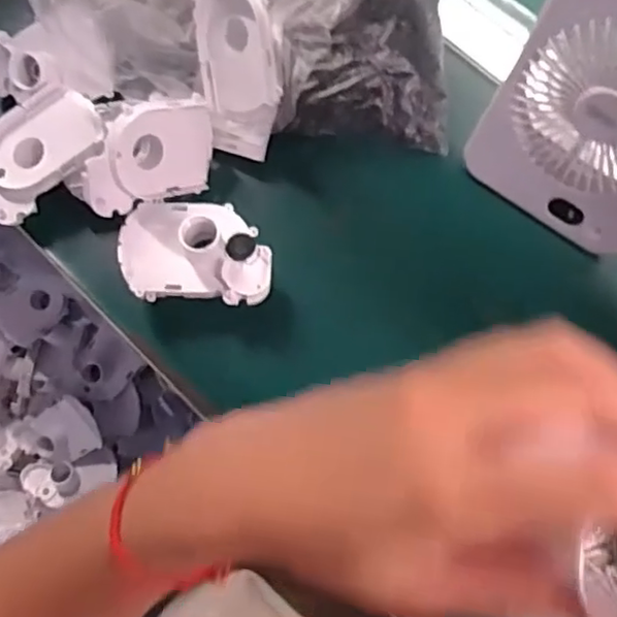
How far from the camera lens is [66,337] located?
744 millimetres

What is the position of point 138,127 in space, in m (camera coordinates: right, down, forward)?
(-0.114, -0.121, 0.433)

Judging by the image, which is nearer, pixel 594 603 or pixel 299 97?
pixel 594 603

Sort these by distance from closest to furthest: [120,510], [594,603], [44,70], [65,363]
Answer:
[594,603], [120,510], [44,70], [65,363]

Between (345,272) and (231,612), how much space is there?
30.9 cm

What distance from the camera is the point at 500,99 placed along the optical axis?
0.438 metres

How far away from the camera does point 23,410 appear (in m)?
0.743

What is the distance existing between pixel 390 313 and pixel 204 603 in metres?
0.308

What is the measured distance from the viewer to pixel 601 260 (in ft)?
1.578

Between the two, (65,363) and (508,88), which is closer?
(508,88)

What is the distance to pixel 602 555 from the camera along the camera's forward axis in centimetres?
17.4

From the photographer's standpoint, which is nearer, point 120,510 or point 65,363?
point 120,510

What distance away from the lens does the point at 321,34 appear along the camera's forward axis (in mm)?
463

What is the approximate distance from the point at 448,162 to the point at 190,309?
8.96 inches

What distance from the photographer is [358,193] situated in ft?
1.601

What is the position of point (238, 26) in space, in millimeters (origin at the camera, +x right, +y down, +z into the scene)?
(-48, -196, 450)

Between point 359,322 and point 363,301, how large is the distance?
0.052 feet

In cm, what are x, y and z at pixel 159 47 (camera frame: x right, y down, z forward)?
(-11.0, -19.2, 47.6)

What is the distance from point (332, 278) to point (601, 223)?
0.194 meters

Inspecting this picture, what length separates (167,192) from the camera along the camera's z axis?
0.471 meters

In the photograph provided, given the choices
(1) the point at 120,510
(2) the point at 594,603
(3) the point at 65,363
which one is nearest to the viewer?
(2) the point at 594,603

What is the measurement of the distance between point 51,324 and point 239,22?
1.455 feet

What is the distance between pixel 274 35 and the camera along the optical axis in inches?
18.62
